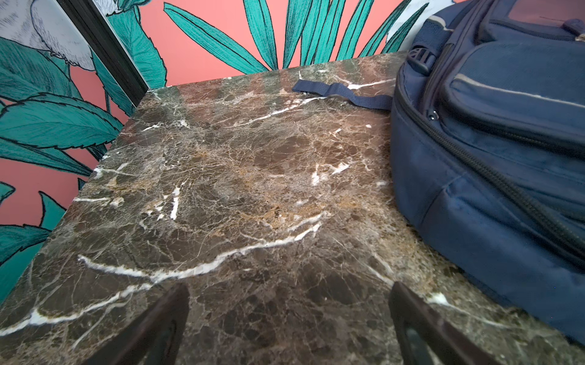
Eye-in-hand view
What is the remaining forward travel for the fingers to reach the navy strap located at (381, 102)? roughly 21.7 centimeters
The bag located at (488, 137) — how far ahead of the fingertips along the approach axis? roughly 8.6 centimeters
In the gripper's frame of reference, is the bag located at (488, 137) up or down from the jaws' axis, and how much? up by 4.4 centimeters
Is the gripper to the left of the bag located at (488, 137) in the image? yes
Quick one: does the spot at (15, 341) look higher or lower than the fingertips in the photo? lower
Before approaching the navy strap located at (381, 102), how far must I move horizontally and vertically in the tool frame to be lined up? right by 12.6 centimeters, then up by 5.0 centimeters
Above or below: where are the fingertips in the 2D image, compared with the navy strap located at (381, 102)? below
